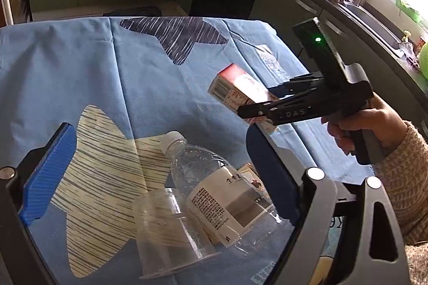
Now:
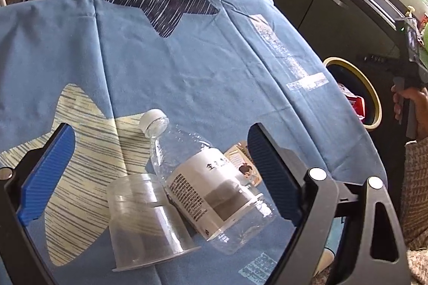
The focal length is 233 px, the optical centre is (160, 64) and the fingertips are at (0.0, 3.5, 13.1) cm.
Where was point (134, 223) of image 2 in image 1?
[158, 235]
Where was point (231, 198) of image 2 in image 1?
[249, 208]
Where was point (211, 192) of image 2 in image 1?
[231, 202]
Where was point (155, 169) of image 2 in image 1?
[176, 185]
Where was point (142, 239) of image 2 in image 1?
[166, 248]
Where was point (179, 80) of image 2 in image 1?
[194, 105]
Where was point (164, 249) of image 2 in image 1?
[191, 254]
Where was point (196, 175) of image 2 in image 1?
[218, 189]
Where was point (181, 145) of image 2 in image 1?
[201, 163]
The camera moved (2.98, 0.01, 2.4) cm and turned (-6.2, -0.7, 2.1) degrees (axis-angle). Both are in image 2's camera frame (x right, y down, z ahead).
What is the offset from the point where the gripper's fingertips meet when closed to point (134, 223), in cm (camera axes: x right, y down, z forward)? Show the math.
Same point in image 1: (158, 235)
Lens distortion: too large to triangulate
Estimated depth ≈ 14.6 cm
Right of the camera ≈ -1.9 cm
Down from the camera ≈ 12.1 cm
From the fingertips = (right, down, depth) - fingertips = (-1.9, 12.1, 14.6) - (0.0, 3.5, 13.1) = (-1.9, 8.6, 1.5) cm
Between the fingers? no
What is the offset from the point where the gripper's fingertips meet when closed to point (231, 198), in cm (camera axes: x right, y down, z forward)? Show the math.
Same point in image 1: (249, 208)
Lens distortion: too large to triangulate
Estimated depth ≈ 15.3 cm
Right of the camera ≈ 5.6 cm
Down from the camera ≈ 10.5 cm
From the fingertips = (right, down, depth) - fingertips = (5.6, 10.5, 15.3) - (0.0, 3.5, 13.1) = (5.6, 7.0, 2.2) cm
Between the fingers? no
